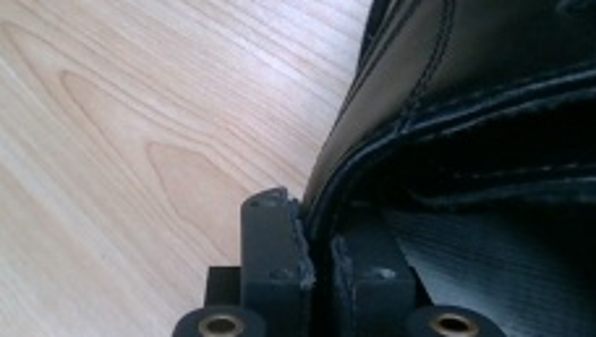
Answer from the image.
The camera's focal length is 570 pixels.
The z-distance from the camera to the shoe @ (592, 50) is 0.07 meters.
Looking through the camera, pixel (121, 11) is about 0.24 meters away.
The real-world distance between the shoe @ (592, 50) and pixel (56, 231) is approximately 0.20 meters.
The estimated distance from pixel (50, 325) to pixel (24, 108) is 0.10 meters.
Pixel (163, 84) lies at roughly 0.22 meters from the camera.
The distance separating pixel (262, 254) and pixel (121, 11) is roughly 0.19 meters.
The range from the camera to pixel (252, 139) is 0.20 meters.
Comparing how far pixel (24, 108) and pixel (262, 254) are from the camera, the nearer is pixel (262, 254).
